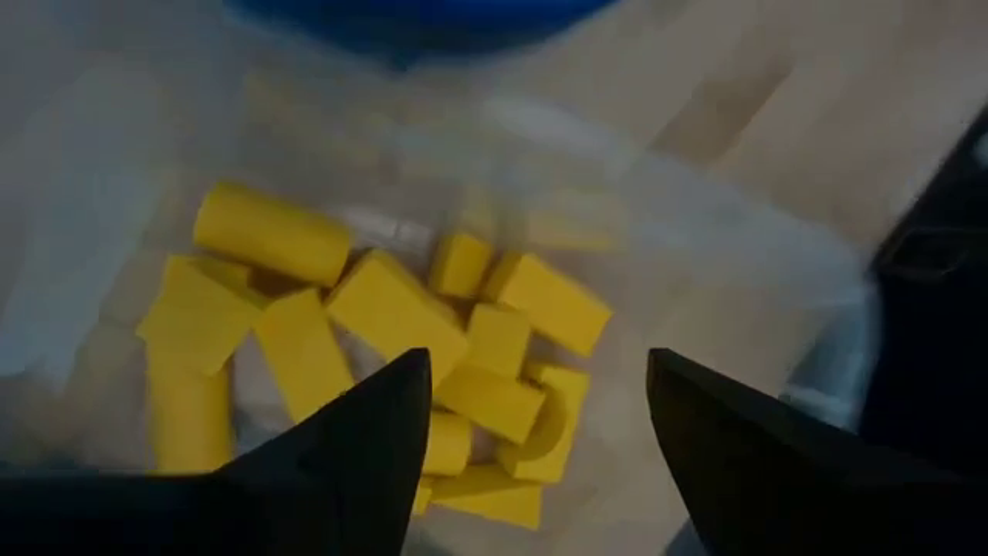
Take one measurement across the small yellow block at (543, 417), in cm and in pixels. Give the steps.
Real size ≈ 6.2 cm
Endpoints: (525, 479), (559, 367)
Apparent size = √((559 − 525)² + (479 − 367)²) = 117 px
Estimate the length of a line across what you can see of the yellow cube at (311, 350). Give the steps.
Real size ≈ 3.0 cm
Endpoints: (270, 368), (335, 340)
Apparent size = √((335 − 270)² + (368 − 340)²) = 71 px
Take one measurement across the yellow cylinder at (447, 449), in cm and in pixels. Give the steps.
Real size ≈ 3.2 cm
Endpoints: (444, 475), (453, 413)
Apparent size = √((453 − 444)² + (475 − 413)²) = 63 px
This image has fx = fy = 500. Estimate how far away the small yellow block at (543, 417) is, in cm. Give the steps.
Distance = focal length × real size / apparent size = 500 × 6.2 / 117 = 26.5 cm
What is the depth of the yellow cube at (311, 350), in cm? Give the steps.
Distance = focal length × real size / apparent size = 500 × 3.0 / 71 = 21.1 cm
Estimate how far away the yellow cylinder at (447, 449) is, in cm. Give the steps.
Distance = focal length × real size / apparent size = 500 × 3.2 / 63 = 25.4 cm
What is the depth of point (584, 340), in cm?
26.3
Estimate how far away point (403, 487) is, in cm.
8.7
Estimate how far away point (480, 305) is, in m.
0.25
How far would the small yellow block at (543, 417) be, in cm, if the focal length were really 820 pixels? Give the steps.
Distance = focal length × real size / apparent size = 820 × 6.2 / 117 = 43.5 cm
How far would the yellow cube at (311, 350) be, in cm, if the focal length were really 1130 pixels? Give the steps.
Distance = focal length × real size / apparent size = 1130 × 3.0 / 71 = 47.7 cm
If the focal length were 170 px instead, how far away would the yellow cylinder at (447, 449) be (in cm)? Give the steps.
Distance = focal length × real size / apparent size = 170 × 3.2 / 63 = 8.6 cm
